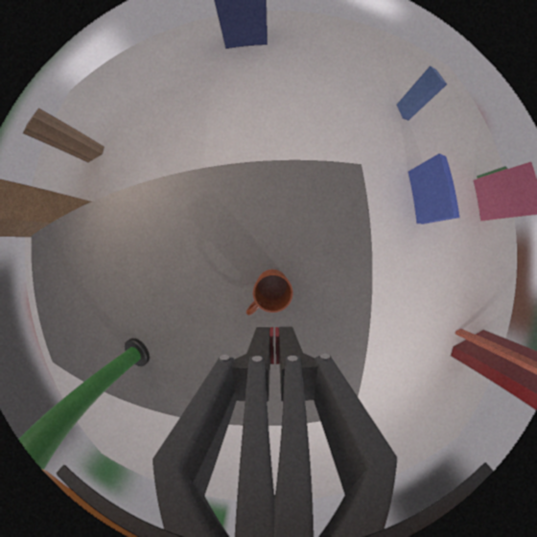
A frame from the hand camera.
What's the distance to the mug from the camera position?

0.411 m

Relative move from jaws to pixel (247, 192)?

0.058 m left, 0.200 m up and 0.290 m forward

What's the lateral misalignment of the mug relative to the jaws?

0.006 m left

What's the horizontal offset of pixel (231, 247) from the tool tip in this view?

0.093 m left

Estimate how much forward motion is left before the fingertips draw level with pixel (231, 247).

0.288 m

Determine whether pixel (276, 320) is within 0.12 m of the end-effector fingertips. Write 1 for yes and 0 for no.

0

